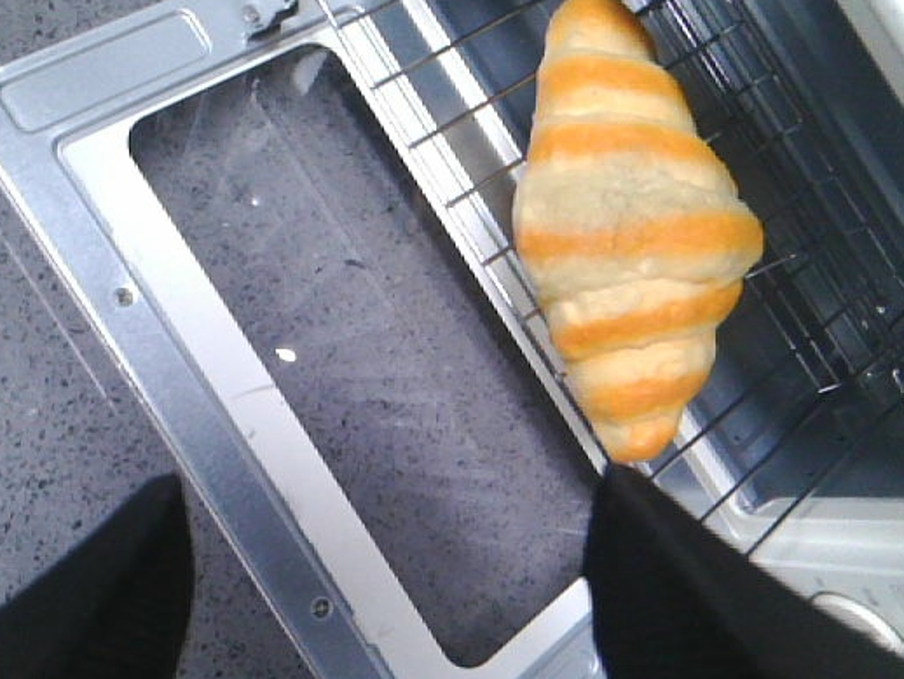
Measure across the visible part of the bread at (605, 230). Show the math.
Real size ≈ 7.3 cm
Opposite edges: (530, 274), (723, 164)
Size in pixels = sqrt((723 - 530)^2 + (274 - 164)^2) = 222 px
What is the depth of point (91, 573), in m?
0.09
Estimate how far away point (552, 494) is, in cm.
35.7
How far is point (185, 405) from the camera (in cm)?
27.6
